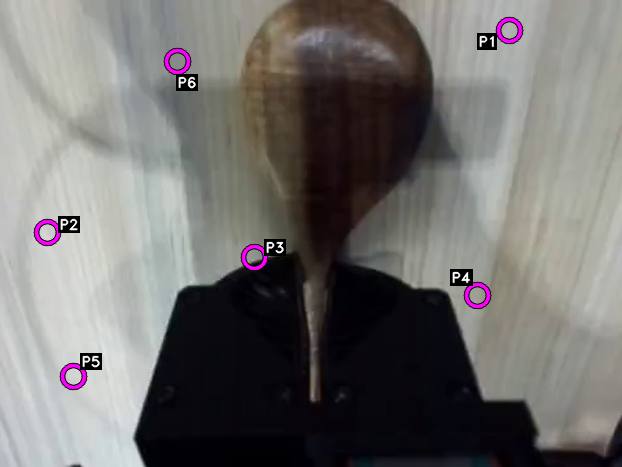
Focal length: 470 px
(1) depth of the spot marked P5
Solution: approx. 0.24 metres
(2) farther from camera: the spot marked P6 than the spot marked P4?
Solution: no
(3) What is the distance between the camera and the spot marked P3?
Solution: approx. 0.21 metres
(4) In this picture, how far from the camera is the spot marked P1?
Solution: approx. 0.17 metres
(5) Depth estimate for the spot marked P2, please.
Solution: approx. 0.20 metres
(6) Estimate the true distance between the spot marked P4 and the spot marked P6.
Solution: approx. 0.16 metres
